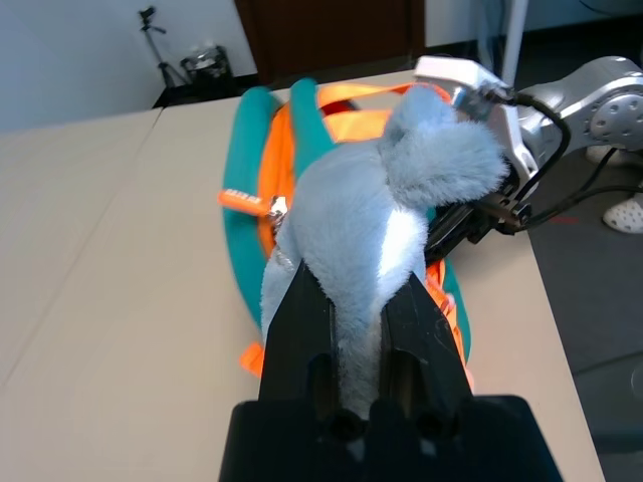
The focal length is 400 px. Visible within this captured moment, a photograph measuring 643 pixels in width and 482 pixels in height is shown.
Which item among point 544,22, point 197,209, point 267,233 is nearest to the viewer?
point 267,233

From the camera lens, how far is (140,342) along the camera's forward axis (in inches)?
17.16

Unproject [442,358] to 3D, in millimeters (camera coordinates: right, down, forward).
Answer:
(23, 22, 75)

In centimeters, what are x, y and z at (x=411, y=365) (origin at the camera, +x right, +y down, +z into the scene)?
(1.7, 2.3, 7.6)

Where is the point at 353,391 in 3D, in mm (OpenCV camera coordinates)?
(7, 34, 90)

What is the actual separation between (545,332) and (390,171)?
13.53 inches

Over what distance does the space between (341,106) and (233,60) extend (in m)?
2.49

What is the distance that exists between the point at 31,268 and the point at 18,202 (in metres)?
0.19

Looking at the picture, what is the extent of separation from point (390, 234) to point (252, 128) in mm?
162

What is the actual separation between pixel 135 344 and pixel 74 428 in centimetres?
9.3

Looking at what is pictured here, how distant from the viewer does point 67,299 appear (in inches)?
19.51

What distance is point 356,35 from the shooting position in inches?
89.43

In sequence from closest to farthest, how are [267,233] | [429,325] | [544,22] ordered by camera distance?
[429,325]
[267,233]
[544,22]

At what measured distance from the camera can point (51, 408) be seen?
1.321 ft

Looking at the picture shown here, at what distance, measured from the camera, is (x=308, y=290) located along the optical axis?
0.301 feet

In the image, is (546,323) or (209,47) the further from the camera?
(209,47)

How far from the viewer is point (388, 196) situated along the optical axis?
95mm

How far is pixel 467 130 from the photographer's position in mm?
92

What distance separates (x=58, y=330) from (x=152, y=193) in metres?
0.24

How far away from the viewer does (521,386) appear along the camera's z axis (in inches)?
13.36

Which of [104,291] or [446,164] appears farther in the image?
[104,291]

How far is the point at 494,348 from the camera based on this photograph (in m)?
0.36

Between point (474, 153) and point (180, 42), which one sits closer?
point (474, 153)
